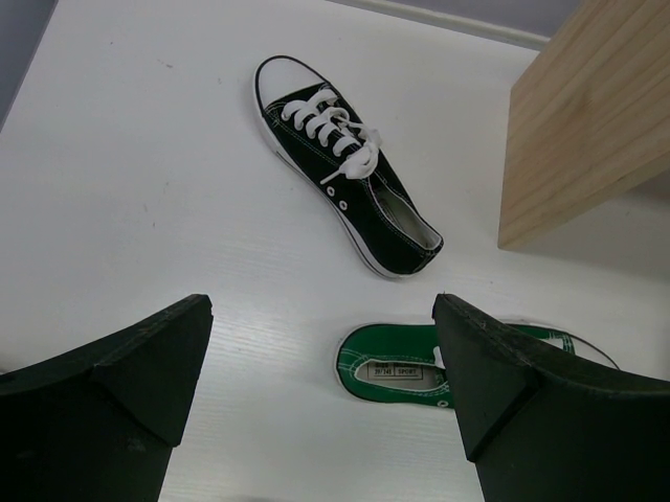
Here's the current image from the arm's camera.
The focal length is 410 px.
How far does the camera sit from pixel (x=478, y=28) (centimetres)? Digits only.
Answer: 48.7
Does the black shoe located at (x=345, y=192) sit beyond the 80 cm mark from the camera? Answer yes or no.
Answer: No
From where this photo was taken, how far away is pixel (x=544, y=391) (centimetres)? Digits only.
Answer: 7.0
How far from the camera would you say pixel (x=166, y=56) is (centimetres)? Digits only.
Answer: 42.6
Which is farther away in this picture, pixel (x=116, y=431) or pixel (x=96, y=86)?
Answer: pixel (x=96, y=86)
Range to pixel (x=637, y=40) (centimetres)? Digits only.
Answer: 27.3
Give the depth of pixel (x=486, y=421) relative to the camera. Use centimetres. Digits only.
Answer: 9.8
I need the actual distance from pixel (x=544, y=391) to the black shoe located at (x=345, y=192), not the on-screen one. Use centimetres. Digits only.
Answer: 29.5
